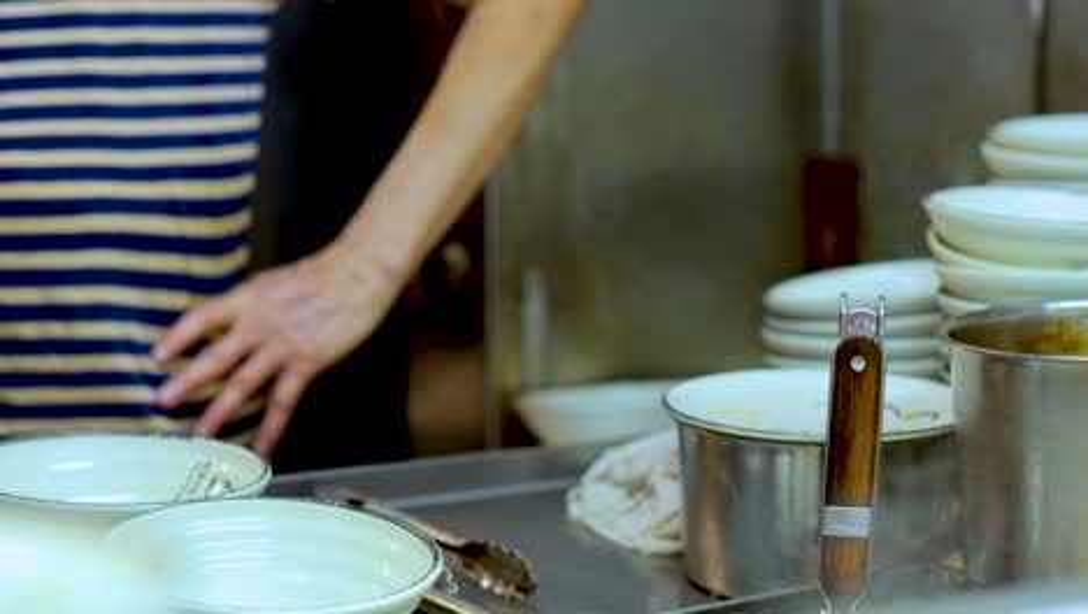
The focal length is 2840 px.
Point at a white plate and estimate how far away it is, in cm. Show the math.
Position in the image: (803, 405)
Edge pixels: (666, 401), (952, 408)
Size in pixels = sqrt((952 - 666)^2 + (408 - 401)^2) = 286 px
Physical size ≈ 19.5 cm
Depth = focal length * physical size / size in pixels = 2840 * 19.5 / 286 = 193.6 cm
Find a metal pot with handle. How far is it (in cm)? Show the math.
Position in the image: (786, 477)
Edge pixels: (684, 482), (954, 470)
Size in pixels = sqrt((954 - 684)^2 + (482 - 470)^2) = 270 px
Physical size ≈ 17.4 cm
Depth = focal length * physical size / size in pixels = 2840 * 17.4 / 270 = 183.0 cm
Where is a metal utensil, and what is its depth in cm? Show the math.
Position in the image: (456, 547)
Edge pixels: (317, 487), (535, 589)
Size in pixels = sqrt((535 - 317)^2 + (589 - 487)^2) = 241 px
Physical size ≈ 15.8 cm
Depth = focal length * physical size / size in pixels = 2840 * 15.8 / 241 = 186.2 cm
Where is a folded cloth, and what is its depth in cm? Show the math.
Position in the image: (633, 496)
Edge pixels: (617, 543), (656, 433)
Size in pixels = sqrt((656 - 617)^2 + (543 - 433)^2) = 117 px
Physical size ≈ 8.3 cm
Depth = focal length * physical size / size in pixels = 2840 * 8.3 / 117 = 201.5 cm
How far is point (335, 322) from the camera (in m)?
2.35
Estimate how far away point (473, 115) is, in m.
2.35
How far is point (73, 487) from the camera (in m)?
1.90
